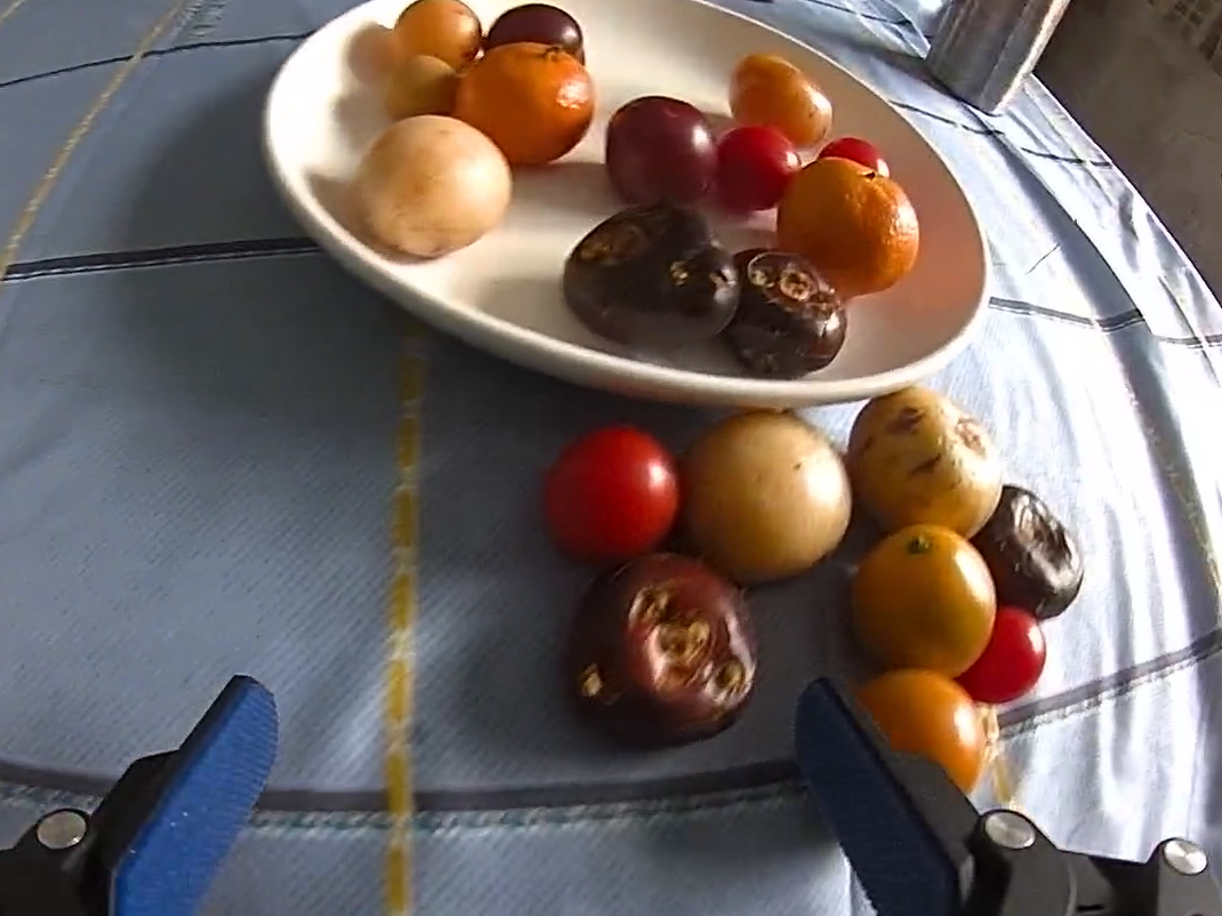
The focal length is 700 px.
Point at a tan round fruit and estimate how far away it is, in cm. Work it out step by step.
Location: (763, 483)
Edges: (748, 413), (781, 576)
Span in the image = √((781 - 748)² + (576 - 413)²) = 166 px
True span ≈ 3.8 cm
Distance from the camera = focal length · true span / span in the image = 700 · 3.8 / 166 = 16.0 cm
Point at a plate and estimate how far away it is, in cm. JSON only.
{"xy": [497, 292], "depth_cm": 18.9}
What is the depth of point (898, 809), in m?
0.08
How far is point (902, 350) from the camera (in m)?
0.18
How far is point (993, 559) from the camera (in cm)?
16.1
